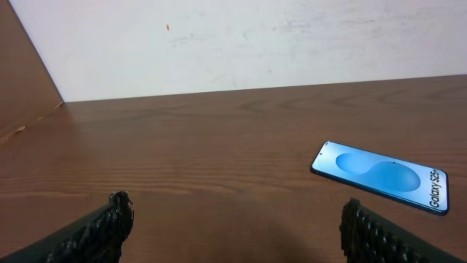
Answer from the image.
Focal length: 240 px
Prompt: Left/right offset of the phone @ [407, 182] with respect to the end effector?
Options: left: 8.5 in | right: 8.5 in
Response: right: 8.5 in

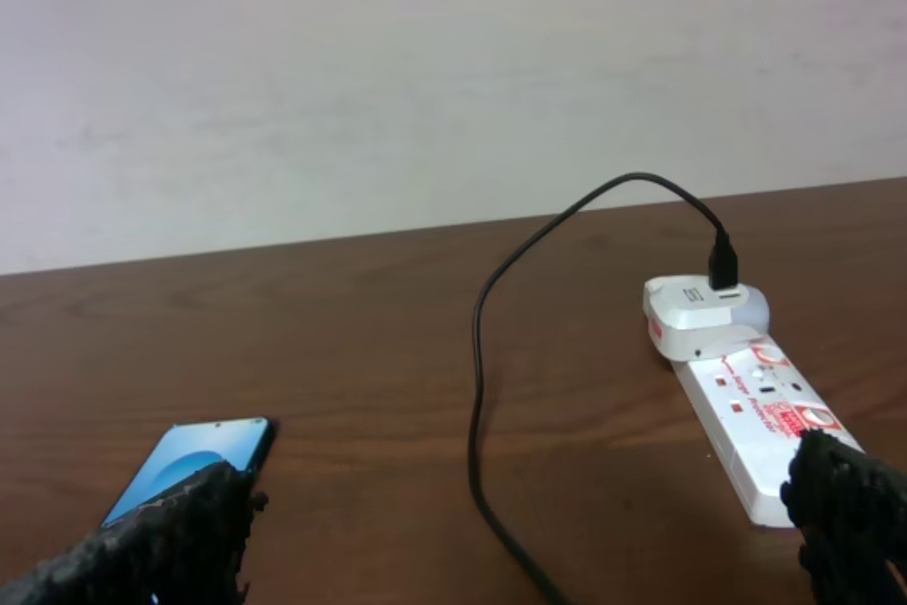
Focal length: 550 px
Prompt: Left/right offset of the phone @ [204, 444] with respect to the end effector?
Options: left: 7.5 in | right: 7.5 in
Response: left: 7.5 in

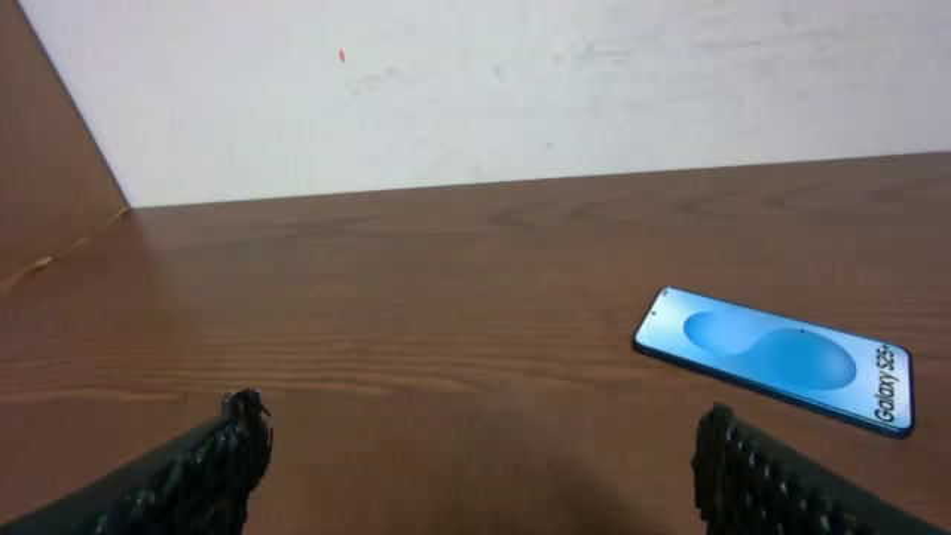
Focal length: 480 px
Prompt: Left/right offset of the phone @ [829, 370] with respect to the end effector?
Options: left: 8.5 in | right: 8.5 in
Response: right: 8.5 in

